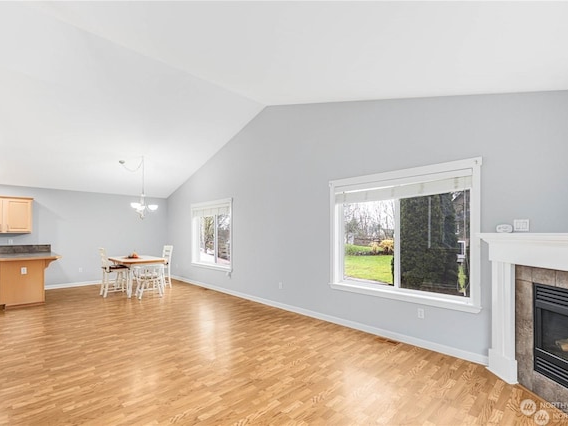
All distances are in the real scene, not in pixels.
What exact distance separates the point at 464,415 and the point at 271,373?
1550mm

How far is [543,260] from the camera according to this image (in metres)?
2.49

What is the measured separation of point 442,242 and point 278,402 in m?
2.48

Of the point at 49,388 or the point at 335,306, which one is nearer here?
the point at 49,388

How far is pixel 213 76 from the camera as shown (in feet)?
12.2

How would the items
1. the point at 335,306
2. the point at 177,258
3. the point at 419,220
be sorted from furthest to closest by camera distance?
the point at 177,258 → the point at 335,306 → the point at 419,220

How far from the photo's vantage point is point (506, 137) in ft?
9.86

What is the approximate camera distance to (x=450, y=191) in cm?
341

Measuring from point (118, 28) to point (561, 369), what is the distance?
15.7ft

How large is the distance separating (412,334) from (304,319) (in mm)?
1581

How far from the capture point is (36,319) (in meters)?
4.57

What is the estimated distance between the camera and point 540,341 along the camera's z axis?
2.58 meters

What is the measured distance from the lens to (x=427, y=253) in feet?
12.0

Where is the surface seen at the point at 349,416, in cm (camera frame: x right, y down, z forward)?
(47, 146, 220)

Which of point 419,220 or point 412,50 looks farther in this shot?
point 419,220

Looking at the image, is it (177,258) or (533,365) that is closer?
(533,365)

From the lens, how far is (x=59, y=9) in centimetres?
281

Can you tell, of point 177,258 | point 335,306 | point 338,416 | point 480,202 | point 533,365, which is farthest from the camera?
point 177,258

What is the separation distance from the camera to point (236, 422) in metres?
2.12

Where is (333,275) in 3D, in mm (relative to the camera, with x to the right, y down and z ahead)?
(717, 910, 4474)

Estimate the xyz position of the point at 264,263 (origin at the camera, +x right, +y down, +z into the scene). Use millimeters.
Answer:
(-362, 927, 5620)

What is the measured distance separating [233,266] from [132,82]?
149 inches

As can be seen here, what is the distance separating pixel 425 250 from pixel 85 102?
5.12 meters
